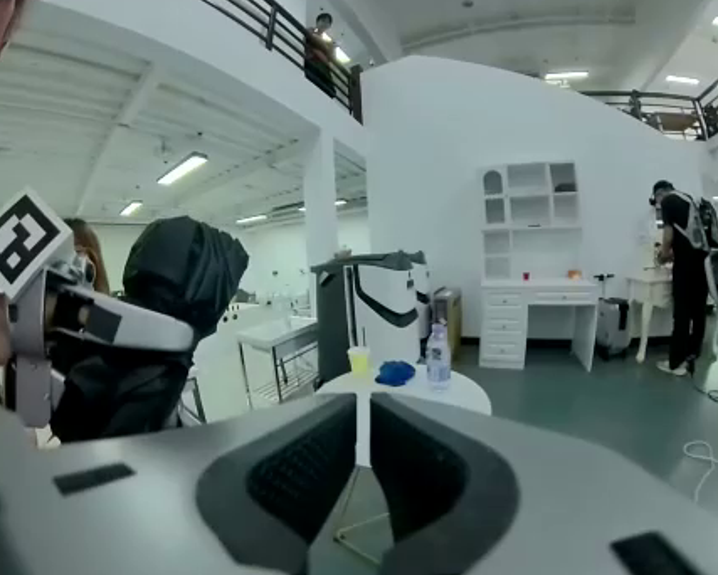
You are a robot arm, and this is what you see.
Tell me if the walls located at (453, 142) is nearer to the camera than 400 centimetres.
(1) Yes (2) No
(1)
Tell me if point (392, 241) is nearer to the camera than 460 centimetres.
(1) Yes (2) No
(1)
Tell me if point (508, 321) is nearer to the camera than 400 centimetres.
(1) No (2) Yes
(2)
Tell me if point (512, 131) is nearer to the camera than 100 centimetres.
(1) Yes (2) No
(2)
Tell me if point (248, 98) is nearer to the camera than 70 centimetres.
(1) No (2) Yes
(1)
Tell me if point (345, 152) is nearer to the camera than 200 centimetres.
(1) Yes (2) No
(2)
